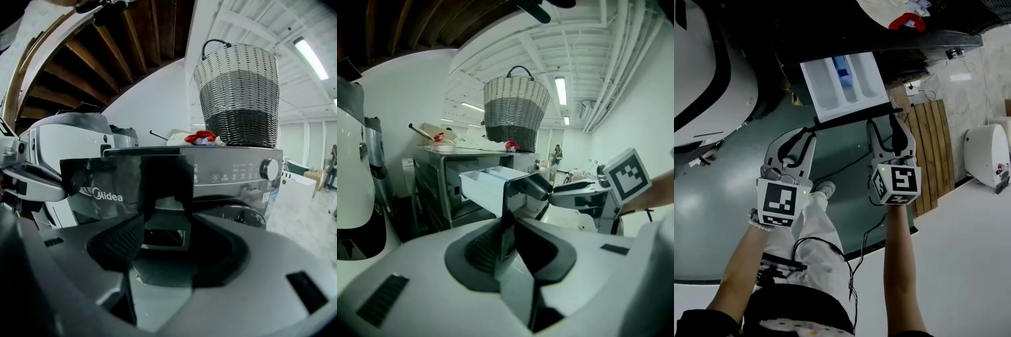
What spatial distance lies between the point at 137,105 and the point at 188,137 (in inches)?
65.19

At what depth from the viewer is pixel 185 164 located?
9.6 centimetres

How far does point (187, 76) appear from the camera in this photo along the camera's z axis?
139.6 centimetres

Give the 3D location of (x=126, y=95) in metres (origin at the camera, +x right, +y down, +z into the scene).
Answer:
(-0.725, -1.254, 1.373)

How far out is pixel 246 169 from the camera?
226 millimetres

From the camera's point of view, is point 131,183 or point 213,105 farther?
point 213,105

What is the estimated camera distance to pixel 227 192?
23.0cm

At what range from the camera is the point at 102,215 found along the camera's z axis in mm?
112

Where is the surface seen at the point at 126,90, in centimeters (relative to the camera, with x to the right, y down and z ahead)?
(-71.5, -131.4, 132.2)

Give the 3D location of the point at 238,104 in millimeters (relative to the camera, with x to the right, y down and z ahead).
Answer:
(254, -230, 274)

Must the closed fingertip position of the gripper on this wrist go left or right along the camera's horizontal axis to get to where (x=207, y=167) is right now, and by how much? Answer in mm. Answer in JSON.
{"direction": "right", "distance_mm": 100}

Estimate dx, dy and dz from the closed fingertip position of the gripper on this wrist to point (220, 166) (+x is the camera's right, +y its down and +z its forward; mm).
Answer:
(134, -55, 114)

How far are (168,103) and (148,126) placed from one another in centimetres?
52.0

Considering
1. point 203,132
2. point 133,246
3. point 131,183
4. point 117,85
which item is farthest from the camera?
point 117,85

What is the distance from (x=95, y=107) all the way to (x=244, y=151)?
0.819m

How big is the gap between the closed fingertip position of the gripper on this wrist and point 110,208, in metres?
0.065

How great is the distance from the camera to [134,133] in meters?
1.247

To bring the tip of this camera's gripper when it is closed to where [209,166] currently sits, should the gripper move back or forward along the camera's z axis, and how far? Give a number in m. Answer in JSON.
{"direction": "forward", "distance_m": 0.114}

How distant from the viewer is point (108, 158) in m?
0.102

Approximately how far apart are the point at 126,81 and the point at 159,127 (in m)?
0.958

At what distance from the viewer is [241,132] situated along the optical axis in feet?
0.973

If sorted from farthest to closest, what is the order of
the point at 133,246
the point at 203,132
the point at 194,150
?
1. the point at 203,132
2. the point at 194,150
3. the point at 133,246

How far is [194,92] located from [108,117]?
274.0 centimetres

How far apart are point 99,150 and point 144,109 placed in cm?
134.1

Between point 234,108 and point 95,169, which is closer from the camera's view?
point 95,169

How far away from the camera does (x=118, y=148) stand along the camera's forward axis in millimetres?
245

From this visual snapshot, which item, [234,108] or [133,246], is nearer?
[133,246]
